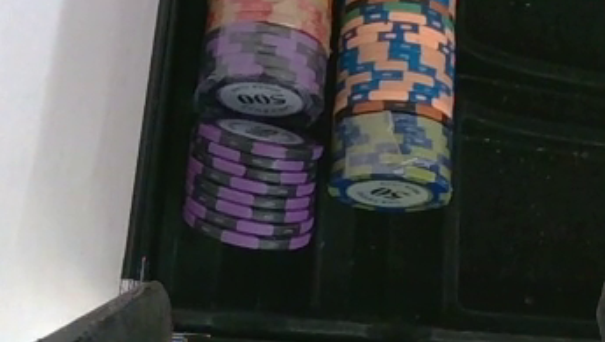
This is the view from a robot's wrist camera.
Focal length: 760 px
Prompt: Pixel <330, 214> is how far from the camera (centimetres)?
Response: 24.3

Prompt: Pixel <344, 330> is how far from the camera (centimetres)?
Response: 21.6

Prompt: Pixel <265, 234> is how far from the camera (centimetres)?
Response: 21.8

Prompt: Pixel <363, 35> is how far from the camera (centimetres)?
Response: 24.2

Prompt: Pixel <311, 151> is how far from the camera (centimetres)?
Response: 23.2

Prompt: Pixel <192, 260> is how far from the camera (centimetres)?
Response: 22.3

